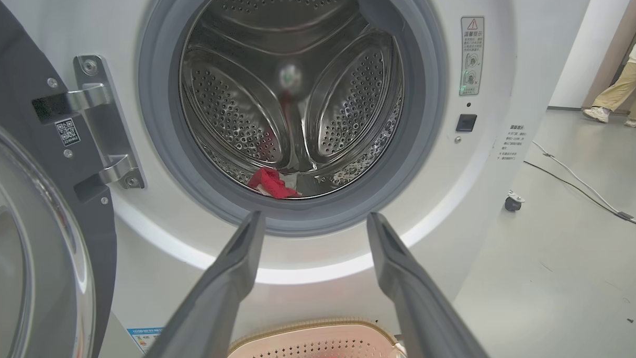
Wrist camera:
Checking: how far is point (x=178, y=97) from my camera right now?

about 0.265 metres

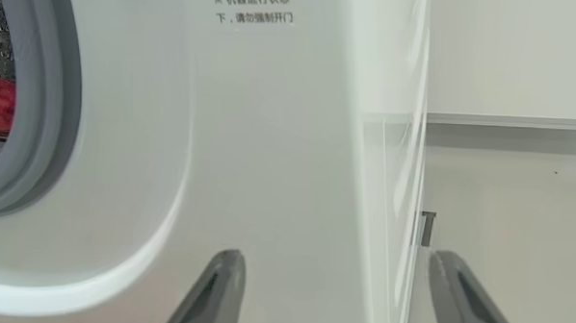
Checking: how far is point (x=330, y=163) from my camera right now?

about 0.190 metres

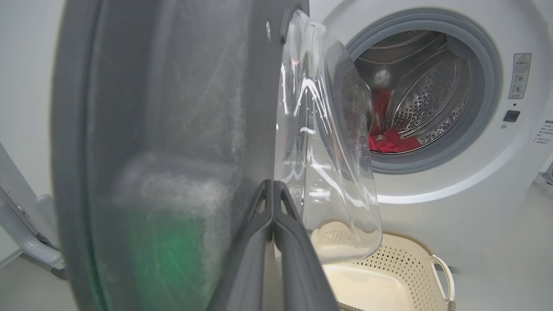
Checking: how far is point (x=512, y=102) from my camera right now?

about 0.353 metres

